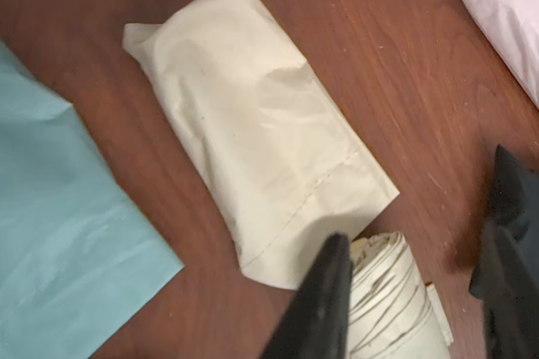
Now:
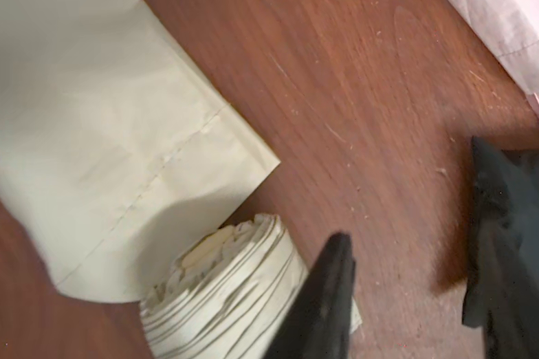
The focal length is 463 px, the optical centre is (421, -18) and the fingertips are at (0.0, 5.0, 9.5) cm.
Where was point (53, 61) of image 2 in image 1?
[257, 99]
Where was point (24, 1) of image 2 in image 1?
[244, 55]
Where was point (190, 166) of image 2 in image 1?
[335, 189]
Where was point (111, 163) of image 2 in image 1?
[283, 179]
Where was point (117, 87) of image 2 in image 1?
[291, 123]
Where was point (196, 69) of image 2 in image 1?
[342, 116]
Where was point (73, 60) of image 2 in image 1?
[267, 100]
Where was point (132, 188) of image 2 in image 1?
[295, 200]
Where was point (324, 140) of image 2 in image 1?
[426, 184]
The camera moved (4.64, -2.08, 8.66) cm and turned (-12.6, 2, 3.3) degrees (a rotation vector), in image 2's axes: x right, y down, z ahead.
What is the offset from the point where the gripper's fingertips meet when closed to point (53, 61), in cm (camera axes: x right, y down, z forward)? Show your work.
Match in image 1: (257, 99)
Lens distortion: small
With the camera's turn undone = (257, 99) rotated by (12.6, -2, -3.3) degrees = (248, 5)
Disparity in x = 248 - 53 = 195 px
Pixels from centre = 248 - 421 = -173 px
Depth = (focal length · move right - pixels from centre · move ahead) / disparity = (463 · 4.64 - (-173) · 8.66) / 195 = (2148.32 - (-1498.18)) / 195 = 3646.5 / 195 = 18.7 cm
Right of the camera ≈ -14.9 cm
Down from the camera ≈ 2.9 cm
Offset = (right, down, depth) - fingertips = (-14.9, 2.9, 18.7) - (0.0, 5.0, 9.5) = (-14.9, -2.1, 9.2) cm
If I closed now, would that point be between the fingertips? no
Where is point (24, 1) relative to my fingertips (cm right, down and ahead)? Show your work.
Match in image 1: (244, 55)
Lens distortion: small
With the camera's turn undone = (244, 55) rotated by (12.6, -2, -3.3) degrees = (229, -37)
Disparity in x = 229 - 24 = 205 px
Pixels from centre = 229 - 421 = -192 px
Depth = (focal length · move right - pixels from centre · move ahead) / disparity = (463 · 4.64 - (-192) · 8.66) / 205 = (2148.32 - (-1662.72)) / 205 = 3811.04 / 205 = 18.6 cm
Right of the camera = (x - centre x) · depth / focal length = (24 - 421) · 18.6 / 463 = -15.9 cm
Down from the camera = (y - centre y) · depth / focal length = (1 - (-18)) · 18.6 / 463 = 0.8 cm
Offset = (right, down, depth) - fingertips = (-15.9, 0.8, 18.6) - (0.0, 5.0, 9.5) = (-15.9, -4.2, 9.1) cm
If I closed now, would that point be between the fingertips? no
